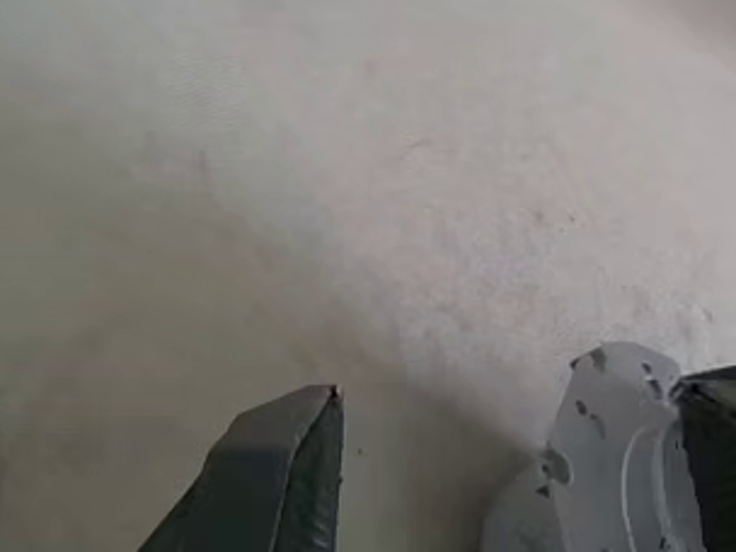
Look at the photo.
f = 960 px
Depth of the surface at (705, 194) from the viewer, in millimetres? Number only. 322
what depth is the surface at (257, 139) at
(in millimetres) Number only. 182
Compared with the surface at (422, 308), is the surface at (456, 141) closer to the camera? No.
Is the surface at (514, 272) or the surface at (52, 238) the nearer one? surface at (52, 238)
